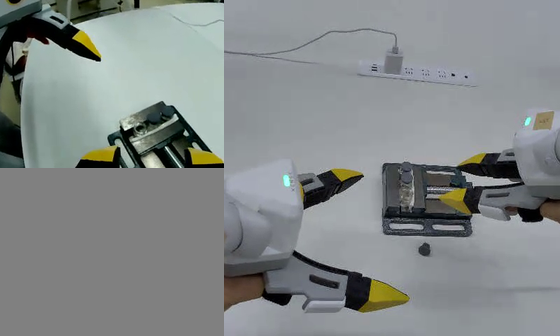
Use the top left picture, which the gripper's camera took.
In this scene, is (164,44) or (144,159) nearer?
(144,159)

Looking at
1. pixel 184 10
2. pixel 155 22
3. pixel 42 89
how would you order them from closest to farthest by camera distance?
pixel 42 89, pixel 155 22, pixel 184 10

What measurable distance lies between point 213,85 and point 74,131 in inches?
12.39

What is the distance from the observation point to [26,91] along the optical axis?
358mm

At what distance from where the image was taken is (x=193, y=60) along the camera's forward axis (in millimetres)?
351

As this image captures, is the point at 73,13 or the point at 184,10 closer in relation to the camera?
the point at 184,10

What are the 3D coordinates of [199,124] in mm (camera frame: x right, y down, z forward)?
(157, 78, 234)

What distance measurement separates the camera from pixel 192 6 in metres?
0.647

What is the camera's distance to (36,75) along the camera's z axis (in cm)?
39.5

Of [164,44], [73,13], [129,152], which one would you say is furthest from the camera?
[73,13]

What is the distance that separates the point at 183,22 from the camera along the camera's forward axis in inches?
20.15

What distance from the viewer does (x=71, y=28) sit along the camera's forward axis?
190mm

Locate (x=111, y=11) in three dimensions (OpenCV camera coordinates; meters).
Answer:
(-0.068, -1.342, 2.586)

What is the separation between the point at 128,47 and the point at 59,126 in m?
0.282

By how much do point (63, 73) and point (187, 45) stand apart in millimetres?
363

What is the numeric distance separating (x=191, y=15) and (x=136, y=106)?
1.757 feet

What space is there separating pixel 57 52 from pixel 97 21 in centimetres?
22.9

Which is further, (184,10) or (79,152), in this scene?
(184,10)

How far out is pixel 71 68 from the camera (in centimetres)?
39.4

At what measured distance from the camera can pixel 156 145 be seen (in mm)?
189

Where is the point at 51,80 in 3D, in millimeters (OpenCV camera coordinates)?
(-160, -7, 370)

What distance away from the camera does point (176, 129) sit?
194 mm
